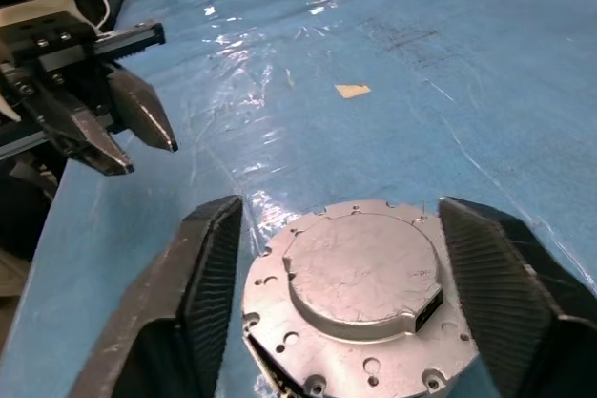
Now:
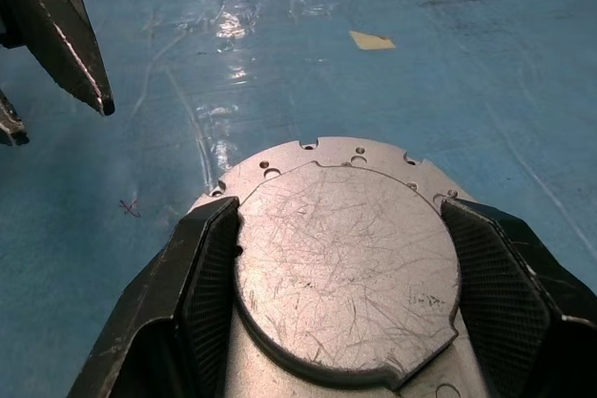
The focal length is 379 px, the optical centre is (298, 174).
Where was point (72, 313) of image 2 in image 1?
hidden
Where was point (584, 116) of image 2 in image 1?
[519, 112]
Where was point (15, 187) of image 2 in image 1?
[127, 249]
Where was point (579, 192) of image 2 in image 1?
[512, 171]
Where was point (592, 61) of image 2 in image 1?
[527, 65]
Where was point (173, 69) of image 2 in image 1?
[210, 146]
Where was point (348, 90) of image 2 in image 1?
[338, 133]
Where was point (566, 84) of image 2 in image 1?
[506, 89]
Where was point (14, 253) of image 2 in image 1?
hidden
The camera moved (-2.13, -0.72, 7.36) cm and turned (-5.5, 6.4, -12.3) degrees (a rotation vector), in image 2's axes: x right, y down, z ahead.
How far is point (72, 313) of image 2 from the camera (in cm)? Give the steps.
In image 1: hidden, so can't triangulate
Depth by eye ≈ 12.8 cm
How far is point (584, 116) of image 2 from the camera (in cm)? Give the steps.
In image 1: (519, 112)
Lens distortion: small
With the camera's turn undone = (519, 112) rotated by (5.5, -6.4, 12.3) degrees = (480, 121)
Parallax in x = 480 − 584 = -104 px
Pixels from centre = 480 − 298 = 182 px
Depth = (focal length × move right − pixels from centre × move ahead) ÷ parallax = (379 × (-2.13) − 182 × 7.36) ÷ (-104) = (-807.27 − 1339.52) ÷ (-104) = -2146.79 ÷ (-104) = 20.6 cm
